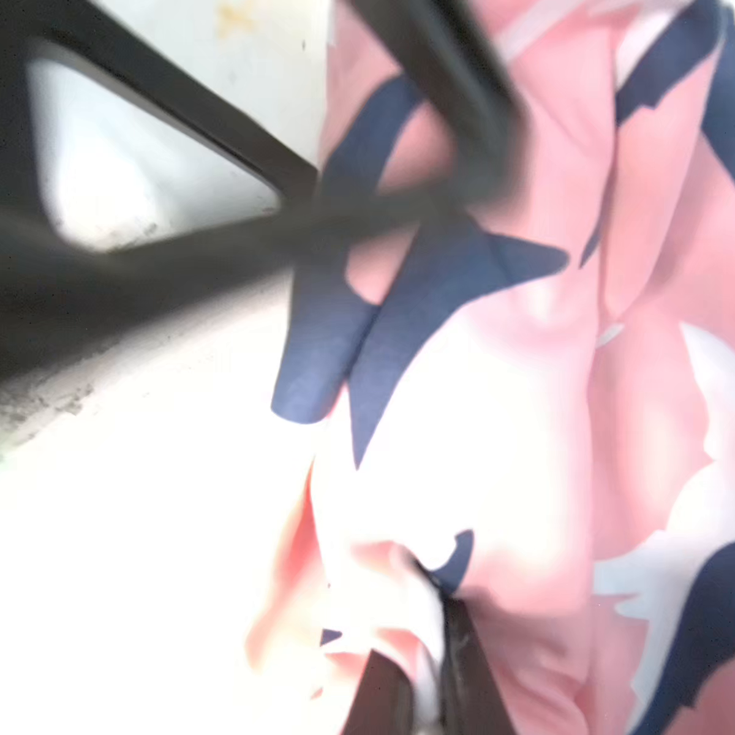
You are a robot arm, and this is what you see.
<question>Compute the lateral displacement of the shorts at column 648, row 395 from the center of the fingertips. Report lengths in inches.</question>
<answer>Roughly 2.4 in right for the shorts at column 648, row 395.</answer>
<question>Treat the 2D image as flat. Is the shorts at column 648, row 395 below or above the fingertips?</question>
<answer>The shorts at column 648, row 395 appears above the fingertips in the 2D image.</answer>
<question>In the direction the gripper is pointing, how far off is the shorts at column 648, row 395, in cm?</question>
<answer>3.2 cm from the fingertips.</answer>
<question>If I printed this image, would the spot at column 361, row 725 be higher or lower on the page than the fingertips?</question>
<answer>In the image, the spot at column 361, row 725 appears lower than the fingertips.</answer>
